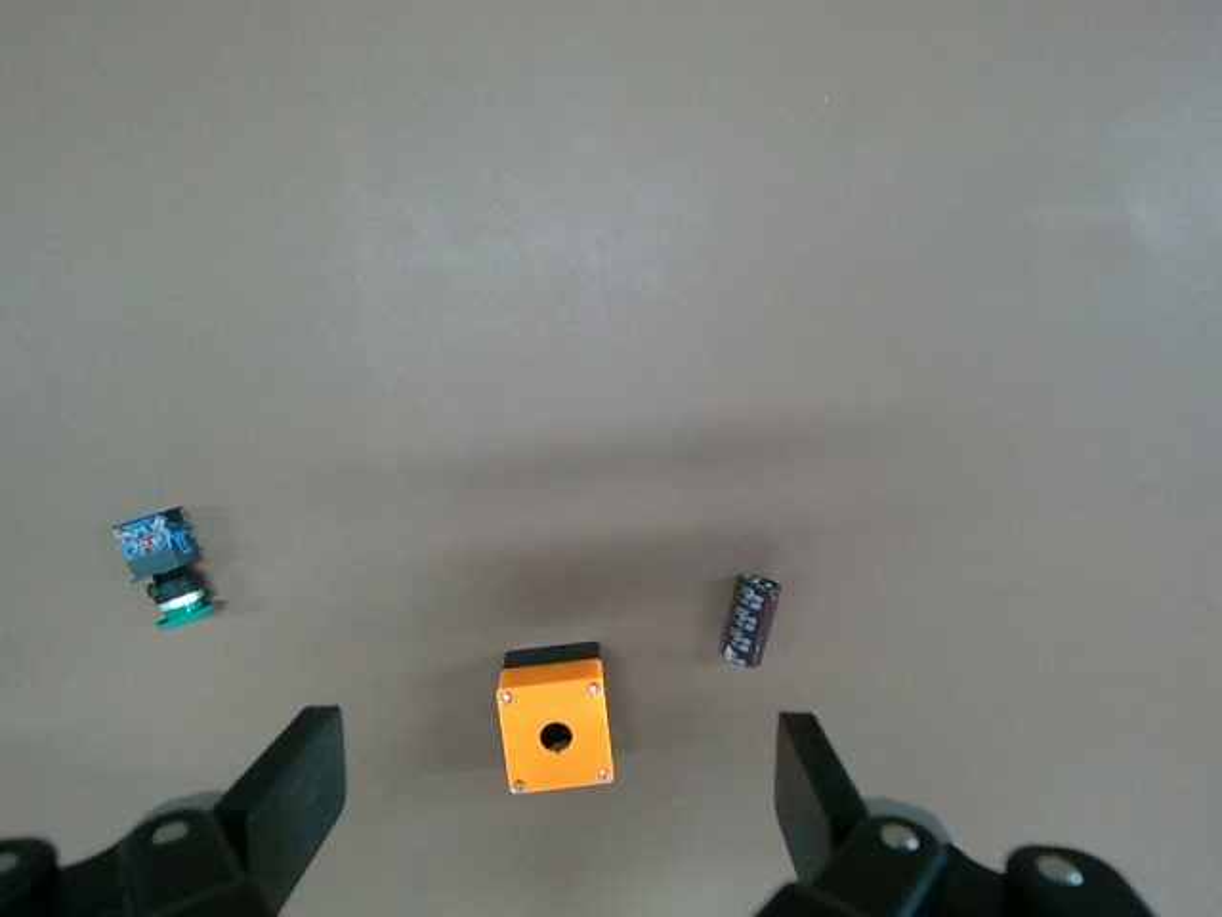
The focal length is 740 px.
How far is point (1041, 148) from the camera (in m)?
0.51
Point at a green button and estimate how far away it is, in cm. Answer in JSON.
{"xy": [170, 570], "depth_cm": 49.8}
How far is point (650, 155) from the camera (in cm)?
49.7
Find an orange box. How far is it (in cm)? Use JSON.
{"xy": [554, 726], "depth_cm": 51.3}
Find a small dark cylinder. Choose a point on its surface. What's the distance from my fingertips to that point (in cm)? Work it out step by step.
Where the fingertips would meet: at (567, 730), depth ≈ 16.4 cm
Small dark cylinder: at (755, 618), depth ≈ 53.3 cm
Forward = object depth - fingertip depth = 53.3 - 16.4 = 36.9 cm
Right of the fingertips ≈ 11.1 cm
Down from the fingertips ≈ 5.3 cm
Distance = √(forward² + right² + down²) = √(36.9² + 11.1² + 5.3²) = 38.9 cm
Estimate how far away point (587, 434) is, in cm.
52.6
